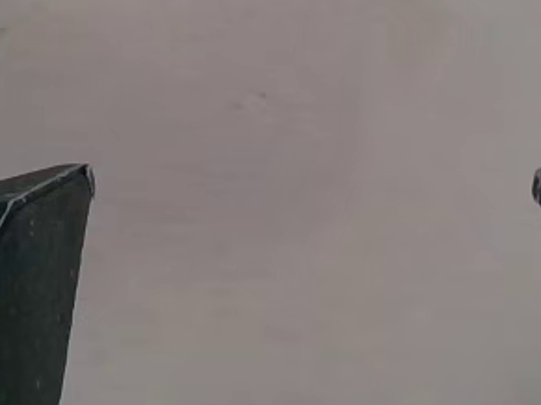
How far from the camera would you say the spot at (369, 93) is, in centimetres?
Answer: 23.1
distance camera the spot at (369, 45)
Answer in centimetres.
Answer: 23.6
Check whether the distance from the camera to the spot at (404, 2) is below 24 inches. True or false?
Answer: true
